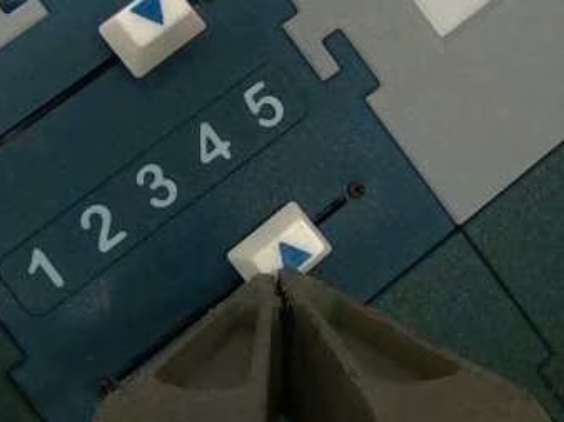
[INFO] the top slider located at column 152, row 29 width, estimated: 1.9 cm
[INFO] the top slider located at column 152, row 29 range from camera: 14.6 cm
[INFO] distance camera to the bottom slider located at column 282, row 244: 15.6 cm
